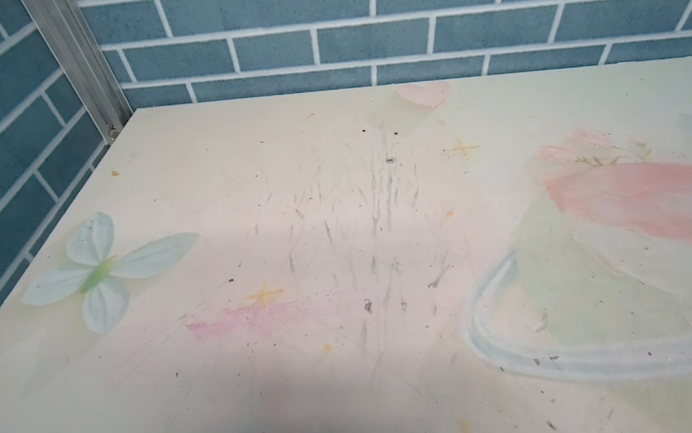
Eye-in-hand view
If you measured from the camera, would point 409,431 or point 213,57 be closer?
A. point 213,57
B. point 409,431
B. point 409,431

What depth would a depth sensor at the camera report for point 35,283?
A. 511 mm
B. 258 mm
B. 258 mm

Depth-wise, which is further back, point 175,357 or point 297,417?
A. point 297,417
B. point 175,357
B. point 175,357

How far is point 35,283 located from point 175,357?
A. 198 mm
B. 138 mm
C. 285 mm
B. 138 mm

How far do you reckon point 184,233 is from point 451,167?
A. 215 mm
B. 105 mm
A. 215 mm

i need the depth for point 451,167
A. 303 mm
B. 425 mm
A. 303 mm

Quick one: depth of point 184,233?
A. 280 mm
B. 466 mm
A. 280 mm

